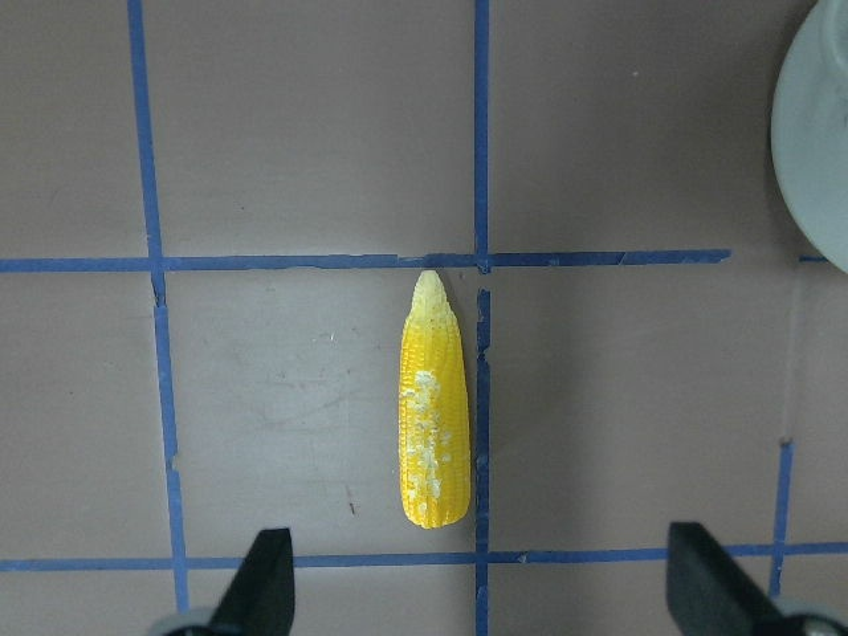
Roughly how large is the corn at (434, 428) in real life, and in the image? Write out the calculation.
Physical size ~ 17.4 cm
Edges: (434, 272), (434, 526)
Size in the image = 526 - 272 = 254 px
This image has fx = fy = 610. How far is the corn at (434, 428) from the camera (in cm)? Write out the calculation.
Distance = focal length * physical size / size in the image = 610 * 17.4 / 254 = 41.8 cm
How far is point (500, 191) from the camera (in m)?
0.407
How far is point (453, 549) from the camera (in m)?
0.453
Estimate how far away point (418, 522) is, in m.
0.427
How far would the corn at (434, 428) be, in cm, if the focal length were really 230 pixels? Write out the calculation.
Distance = focal length * physical size / size in the image = 230 * 17.4 / 254 = 15.8 cm
